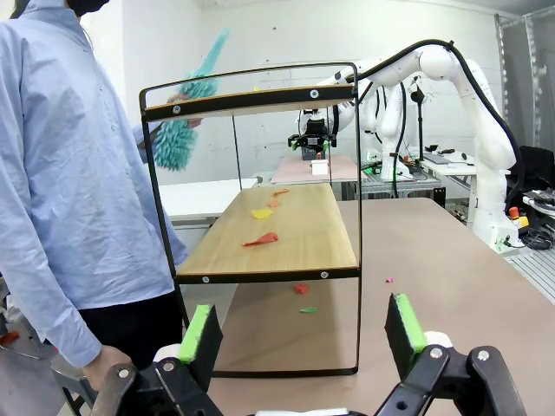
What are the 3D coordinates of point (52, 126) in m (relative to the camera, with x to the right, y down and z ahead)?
(-0.313, -0.121, 0.346)

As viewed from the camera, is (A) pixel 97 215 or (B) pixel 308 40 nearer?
(A) pixel 97 215

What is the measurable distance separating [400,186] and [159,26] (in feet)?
7.302

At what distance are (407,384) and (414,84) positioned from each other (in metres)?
2.576

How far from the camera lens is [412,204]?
39.76 inches

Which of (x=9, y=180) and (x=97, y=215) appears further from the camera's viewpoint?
(x=97, y=215)

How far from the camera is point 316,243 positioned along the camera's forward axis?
379 mm

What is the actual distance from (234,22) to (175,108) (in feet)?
11.773

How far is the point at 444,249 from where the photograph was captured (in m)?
0.670

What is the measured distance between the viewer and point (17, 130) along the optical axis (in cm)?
29.9

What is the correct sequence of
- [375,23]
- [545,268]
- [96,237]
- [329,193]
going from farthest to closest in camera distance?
[375,23], [545,268], [329,193], [96,237]

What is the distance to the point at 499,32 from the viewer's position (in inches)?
113.75

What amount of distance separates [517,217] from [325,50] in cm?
297.3

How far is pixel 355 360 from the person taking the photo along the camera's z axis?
388mm

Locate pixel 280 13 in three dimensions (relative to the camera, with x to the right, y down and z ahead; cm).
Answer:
(3.5, -230.1, 312.2)

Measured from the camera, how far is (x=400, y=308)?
0.117 metres

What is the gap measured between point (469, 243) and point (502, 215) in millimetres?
317

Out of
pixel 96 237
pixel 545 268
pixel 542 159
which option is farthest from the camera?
pixel 542 159

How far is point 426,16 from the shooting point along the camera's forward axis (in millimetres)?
3014

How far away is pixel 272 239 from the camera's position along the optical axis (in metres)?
0.399

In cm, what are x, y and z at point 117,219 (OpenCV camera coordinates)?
(-25.4, 1.1, 45.5)

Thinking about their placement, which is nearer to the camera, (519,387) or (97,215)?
(519,387)

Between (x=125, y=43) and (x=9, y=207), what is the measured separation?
186.2cm
